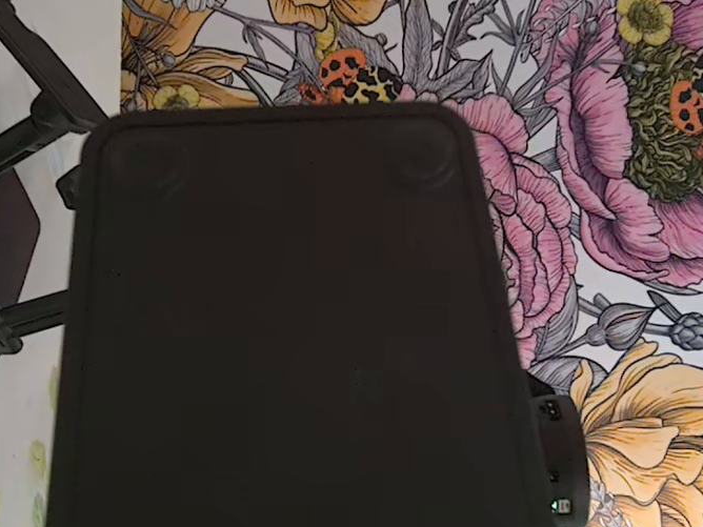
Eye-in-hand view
**Which object, the spot at pixel [235, 317] or the spot at pixel [660, 95], has more distance to the camera? Reply in plain English.**
I'd go with the spot at pixel [660, 95].

**Which object, the spot at pixel [9, 410] or the spot at pixel [546, 97], has more distance to the camera? Reply in plain English.**
I'd go with the spot at pixel [546, 97].

**Which object, the spot at pixel [63, 1] or the spot at pixel [354, 421], has more distance to the camera? Reply in plain English.**
I'd go with the spot at pixel [63, 1].

**Tell me how far into the scene the spot at pixel [586, 352] sits, measured from the camera. No need to be exact. Reply in plain English.**
I'd say 31 in.

**what is distance between the spot at pixel [546, 97] and the spot at pixel [235, 317]
No need to be exact. Reply in plain English.**
Close to 29 in.

